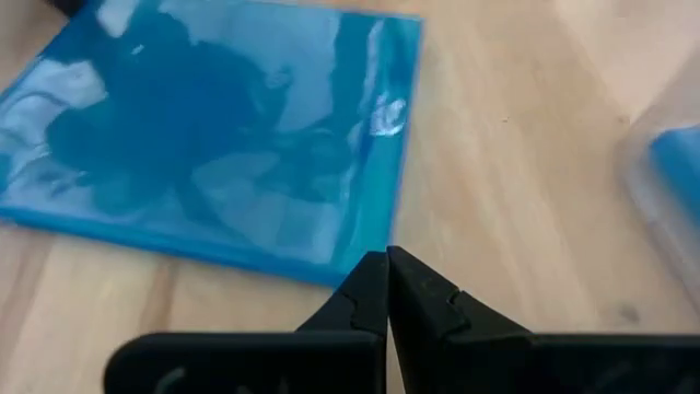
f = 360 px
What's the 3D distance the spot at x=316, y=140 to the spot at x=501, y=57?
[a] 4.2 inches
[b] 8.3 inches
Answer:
a
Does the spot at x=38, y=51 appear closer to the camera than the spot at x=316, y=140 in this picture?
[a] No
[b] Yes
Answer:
a
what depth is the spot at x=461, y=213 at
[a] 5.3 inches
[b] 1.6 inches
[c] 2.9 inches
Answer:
a
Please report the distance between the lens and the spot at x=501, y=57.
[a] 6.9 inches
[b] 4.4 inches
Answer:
a
